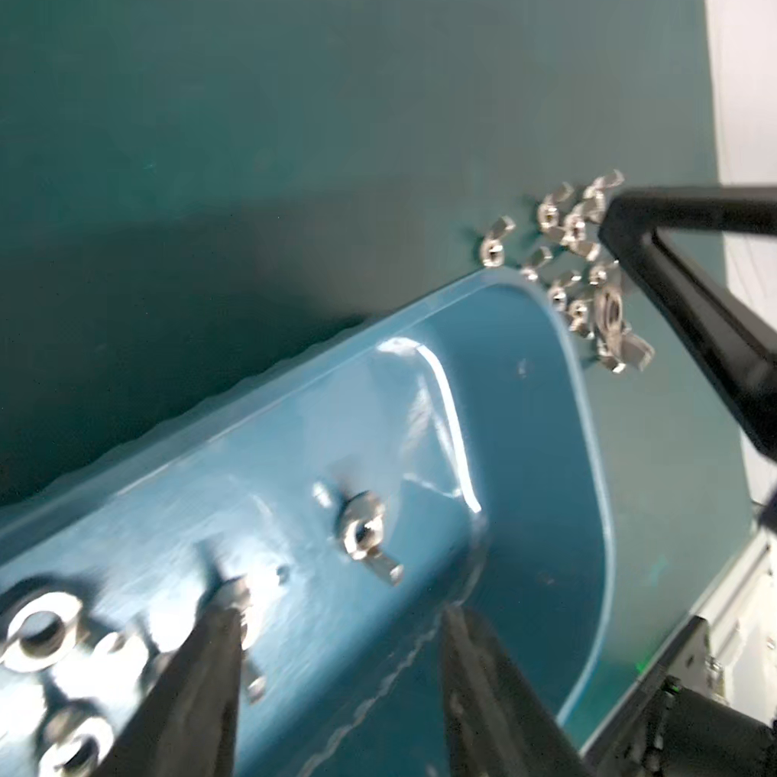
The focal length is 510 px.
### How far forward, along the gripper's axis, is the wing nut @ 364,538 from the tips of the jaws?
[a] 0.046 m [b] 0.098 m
b

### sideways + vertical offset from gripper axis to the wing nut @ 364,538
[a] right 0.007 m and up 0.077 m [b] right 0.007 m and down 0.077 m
b

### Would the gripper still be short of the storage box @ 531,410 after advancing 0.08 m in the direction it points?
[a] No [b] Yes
b

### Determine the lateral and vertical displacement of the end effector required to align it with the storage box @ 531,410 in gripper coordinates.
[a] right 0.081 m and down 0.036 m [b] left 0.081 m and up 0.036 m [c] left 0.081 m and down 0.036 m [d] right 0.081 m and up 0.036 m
a

